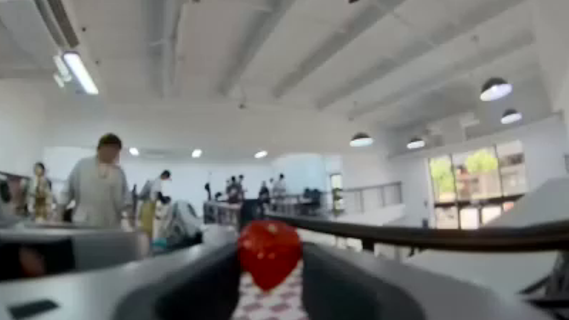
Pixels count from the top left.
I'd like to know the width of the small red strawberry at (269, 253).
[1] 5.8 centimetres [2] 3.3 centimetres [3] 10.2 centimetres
[2] 3.3 centimetres
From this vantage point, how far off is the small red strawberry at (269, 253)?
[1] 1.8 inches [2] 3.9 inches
[2] 3.9 inches
